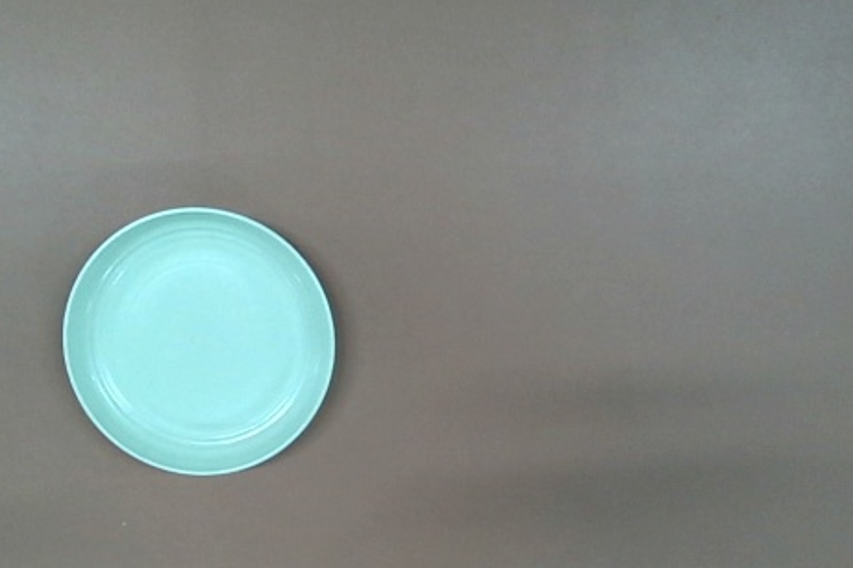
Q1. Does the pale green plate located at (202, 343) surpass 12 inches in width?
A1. No

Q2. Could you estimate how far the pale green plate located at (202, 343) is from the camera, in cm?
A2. 54.4

